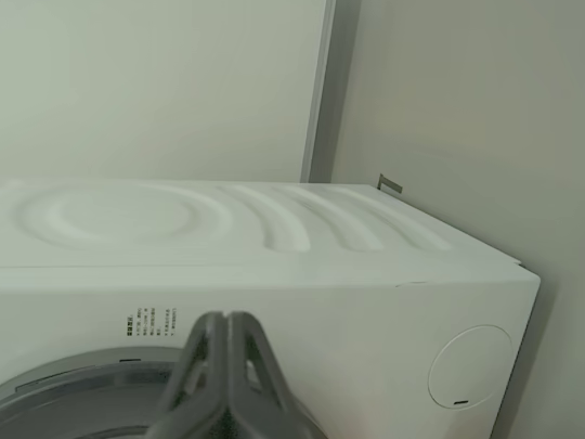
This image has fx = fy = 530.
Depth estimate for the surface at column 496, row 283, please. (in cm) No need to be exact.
About 57 centimetres

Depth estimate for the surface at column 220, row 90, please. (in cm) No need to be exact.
About 107 centimetres

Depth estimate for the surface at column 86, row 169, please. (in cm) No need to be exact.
About 103 centimetres

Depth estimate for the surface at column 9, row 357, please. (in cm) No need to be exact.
About 46 centimetres

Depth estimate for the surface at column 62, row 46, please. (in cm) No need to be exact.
About 97 centimetres

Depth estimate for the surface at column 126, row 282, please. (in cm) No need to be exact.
About 48 centimetres

